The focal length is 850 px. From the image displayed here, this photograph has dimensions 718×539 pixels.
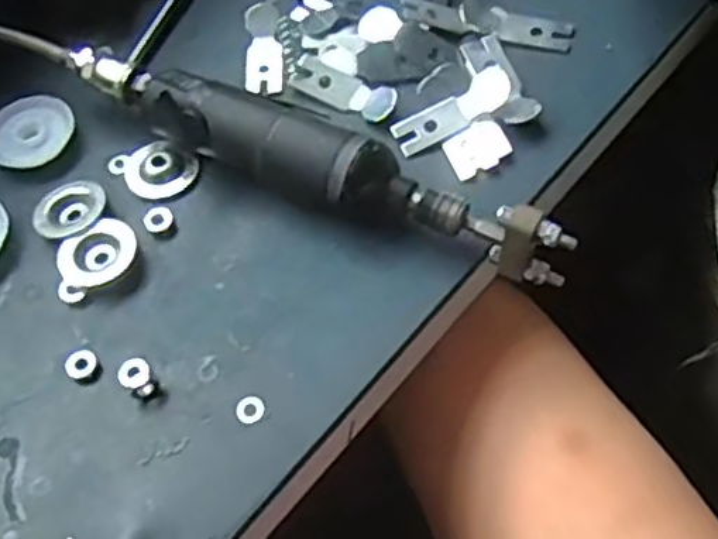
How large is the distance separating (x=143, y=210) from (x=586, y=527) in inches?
10.52

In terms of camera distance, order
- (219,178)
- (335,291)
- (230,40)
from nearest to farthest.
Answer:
(335,291) → (219,178) → (230,40)

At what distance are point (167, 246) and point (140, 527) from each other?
141 millimetres

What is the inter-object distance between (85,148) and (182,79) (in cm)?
7.2

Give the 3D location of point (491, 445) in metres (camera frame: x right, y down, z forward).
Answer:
(0.065, 0.086, 0.418)

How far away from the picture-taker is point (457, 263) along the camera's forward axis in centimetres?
40.6

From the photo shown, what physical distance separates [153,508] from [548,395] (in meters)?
0.20

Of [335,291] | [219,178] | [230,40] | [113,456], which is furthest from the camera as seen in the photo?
[230,40]

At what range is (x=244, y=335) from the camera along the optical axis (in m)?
0.40

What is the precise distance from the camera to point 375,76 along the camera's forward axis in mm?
463

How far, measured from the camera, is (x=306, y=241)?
1.370 feet

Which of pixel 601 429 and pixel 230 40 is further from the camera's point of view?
pixel 230 40

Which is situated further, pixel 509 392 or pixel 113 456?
pixel 509 392

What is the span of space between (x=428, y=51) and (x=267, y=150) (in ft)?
0.39

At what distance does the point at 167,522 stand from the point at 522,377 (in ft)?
0.61

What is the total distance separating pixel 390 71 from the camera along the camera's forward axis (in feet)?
1.52

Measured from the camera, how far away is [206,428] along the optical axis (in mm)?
372

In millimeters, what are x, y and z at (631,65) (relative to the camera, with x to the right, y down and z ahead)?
(148, -111, 467)

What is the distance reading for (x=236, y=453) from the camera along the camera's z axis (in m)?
0.37

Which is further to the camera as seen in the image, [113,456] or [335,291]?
[335,291]

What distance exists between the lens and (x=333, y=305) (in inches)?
15.74

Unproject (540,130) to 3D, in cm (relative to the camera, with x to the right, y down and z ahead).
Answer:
(9.4, -7.2, 44.1)

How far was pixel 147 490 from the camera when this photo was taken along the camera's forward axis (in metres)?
0.36
